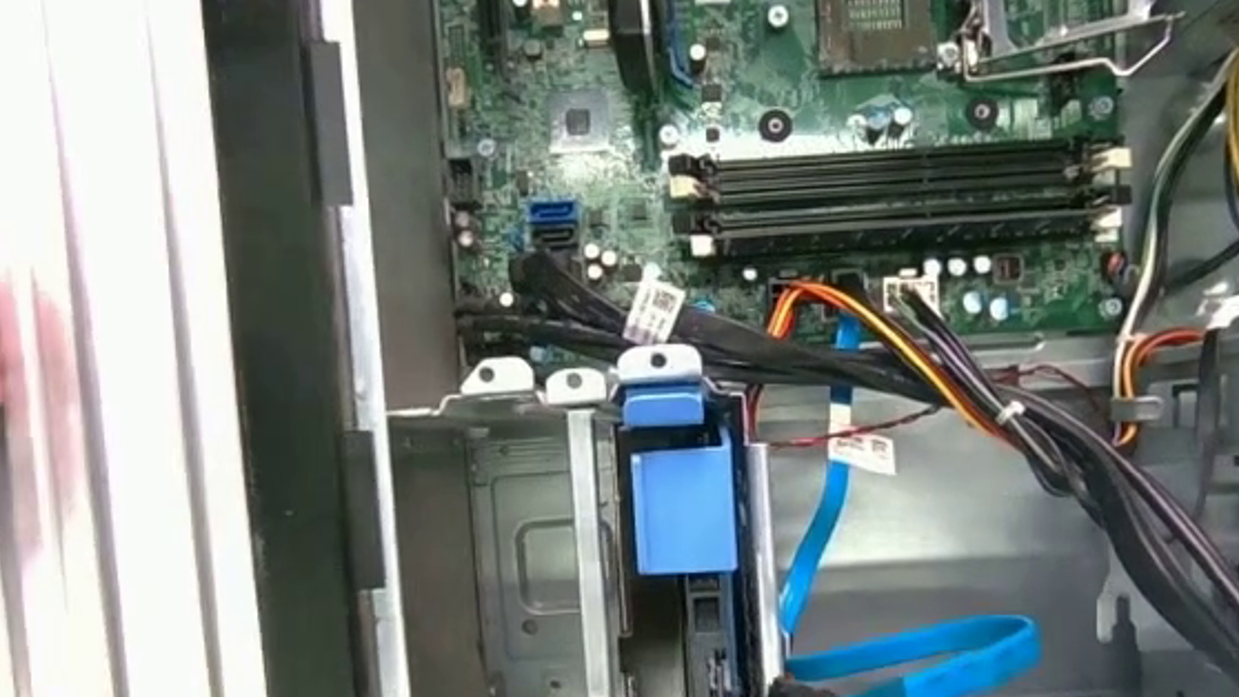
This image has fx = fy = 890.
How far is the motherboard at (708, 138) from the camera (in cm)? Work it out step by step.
Real size ≈ 24.2 cm
Edges: (447, 138), (1117, 138)
Size in the image = 1117 − 447 = 670 px
Distance = focal length × real size ÷ size in the image = 890 × 24.2 ÷ 670 = 32.1 cm
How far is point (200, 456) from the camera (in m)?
0.347
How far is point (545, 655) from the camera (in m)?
0.343
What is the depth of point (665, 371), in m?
0.183
